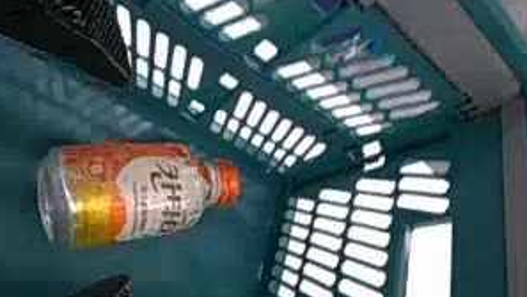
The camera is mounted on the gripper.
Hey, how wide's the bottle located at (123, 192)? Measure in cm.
6.0
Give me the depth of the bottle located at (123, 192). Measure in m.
0.231
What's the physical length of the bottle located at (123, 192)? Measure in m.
0.139
